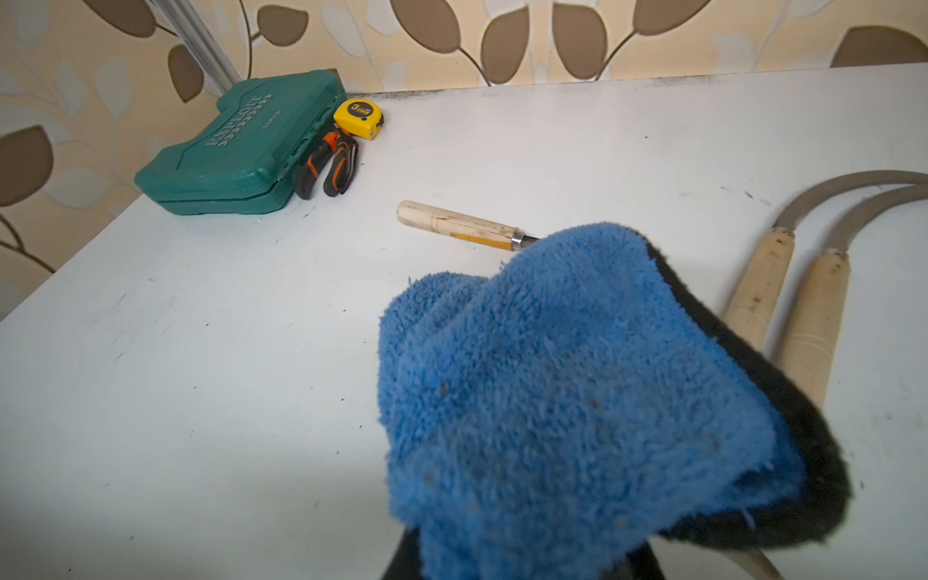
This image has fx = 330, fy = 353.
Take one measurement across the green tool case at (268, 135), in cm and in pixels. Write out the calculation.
True span: about 27.8 cm
Edges: (182, 214), (336, 75)
Span in the image = sqrt((336 - 182)^2 + (214 - 75)^2) = 207 px
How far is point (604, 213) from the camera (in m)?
0.324
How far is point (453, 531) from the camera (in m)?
0.069
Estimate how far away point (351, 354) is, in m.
0.278
